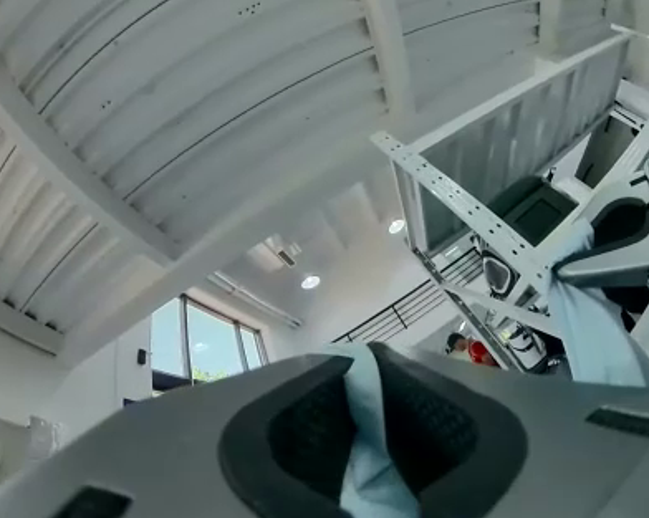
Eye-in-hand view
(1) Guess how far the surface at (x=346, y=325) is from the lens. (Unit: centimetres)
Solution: Around 678.2 centimetres.
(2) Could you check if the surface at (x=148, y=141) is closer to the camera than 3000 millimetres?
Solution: Yes.
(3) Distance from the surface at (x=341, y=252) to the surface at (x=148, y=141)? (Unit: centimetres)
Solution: Around 623.7 centimetres.
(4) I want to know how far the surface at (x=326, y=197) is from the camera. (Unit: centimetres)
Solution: Around 163.8 centimetres.
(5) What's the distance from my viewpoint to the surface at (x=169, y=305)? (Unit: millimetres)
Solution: Around 4247 millimetres.
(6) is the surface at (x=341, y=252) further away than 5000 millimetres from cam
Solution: Yes.
